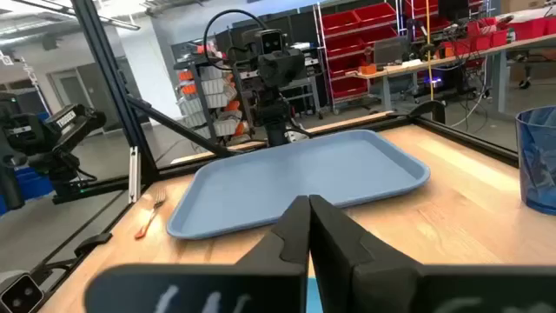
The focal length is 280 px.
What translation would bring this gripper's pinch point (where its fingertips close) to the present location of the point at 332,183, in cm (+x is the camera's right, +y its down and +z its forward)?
(8.7, 2.9, 40.4)

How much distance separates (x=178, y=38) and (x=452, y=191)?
497.3 centimetres

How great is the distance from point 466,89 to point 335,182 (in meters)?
3.721

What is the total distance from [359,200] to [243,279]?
0.412 m

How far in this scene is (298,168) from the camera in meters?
0.611

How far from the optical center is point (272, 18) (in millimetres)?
4185

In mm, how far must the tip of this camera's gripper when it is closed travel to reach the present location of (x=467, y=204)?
357

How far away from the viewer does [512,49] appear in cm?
252.8

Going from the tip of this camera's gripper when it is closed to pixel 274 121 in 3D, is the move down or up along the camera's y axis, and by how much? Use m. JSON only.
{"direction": "up", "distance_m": 0.113}

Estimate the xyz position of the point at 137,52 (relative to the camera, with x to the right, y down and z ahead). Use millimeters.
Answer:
(-2307, -1717, 4548)

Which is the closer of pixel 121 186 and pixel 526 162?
pixel 526 162

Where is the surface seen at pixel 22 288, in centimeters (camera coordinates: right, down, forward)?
(-32.4, 16.4, 35.1)

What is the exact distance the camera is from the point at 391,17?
12.782 ft

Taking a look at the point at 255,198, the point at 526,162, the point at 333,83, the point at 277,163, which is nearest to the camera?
the point at 526,162

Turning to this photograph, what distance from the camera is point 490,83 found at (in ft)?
9.455

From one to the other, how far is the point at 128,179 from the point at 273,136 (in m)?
0.394

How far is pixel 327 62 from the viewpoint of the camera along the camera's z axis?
4.107 metres

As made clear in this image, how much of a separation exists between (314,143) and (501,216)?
42.6 centimetres

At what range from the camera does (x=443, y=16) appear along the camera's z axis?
3.725m

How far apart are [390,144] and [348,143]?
13.1 centimetres

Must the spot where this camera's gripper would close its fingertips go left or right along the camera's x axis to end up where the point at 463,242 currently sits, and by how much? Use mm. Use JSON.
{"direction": "right", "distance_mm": 196}

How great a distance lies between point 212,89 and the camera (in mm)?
2700

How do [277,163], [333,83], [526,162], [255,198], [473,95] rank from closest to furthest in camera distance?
[526,162] < [255,198] < [277,163] < [473,95] < [333,83]

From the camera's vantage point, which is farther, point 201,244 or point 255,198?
point 255,198

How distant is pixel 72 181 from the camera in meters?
0.779

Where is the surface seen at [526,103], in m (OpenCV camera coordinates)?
(2.558, -0.566, 2.869)

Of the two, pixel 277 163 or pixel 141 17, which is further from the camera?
pixel 141 17
